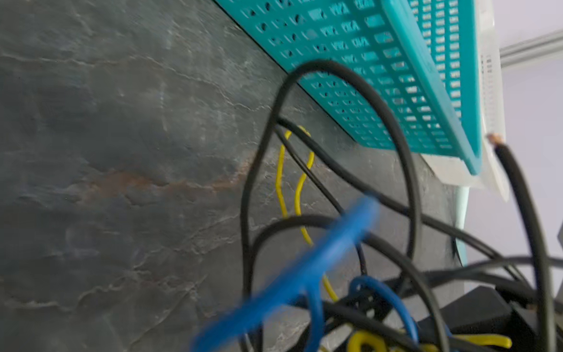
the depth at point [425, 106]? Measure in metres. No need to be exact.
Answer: 0.20 m.
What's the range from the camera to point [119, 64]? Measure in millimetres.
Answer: 158 mm.
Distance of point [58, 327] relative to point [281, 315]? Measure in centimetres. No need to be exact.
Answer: 11 cm.
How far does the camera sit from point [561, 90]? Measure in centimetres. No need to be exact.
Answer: 62 cm.
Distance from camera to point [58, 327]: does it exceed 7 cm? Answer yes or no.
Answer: Yes.
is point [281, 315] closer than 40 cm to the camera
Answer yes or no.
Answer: Yes.
